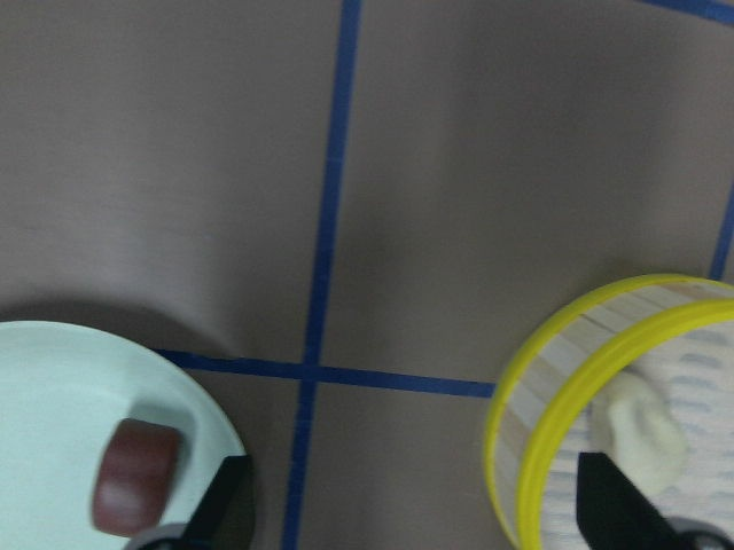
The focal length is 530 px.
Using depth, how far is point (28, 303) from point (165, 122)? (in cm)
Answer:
12.5
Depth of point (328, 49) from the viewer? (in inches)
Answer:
10.9
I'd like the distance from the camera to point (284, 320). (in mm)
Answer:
304
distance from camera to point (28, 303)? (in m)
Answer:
0.288
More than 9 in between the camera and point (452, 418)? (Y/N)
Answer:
Y.
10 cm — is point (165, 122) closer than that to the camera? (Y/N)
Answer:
N.
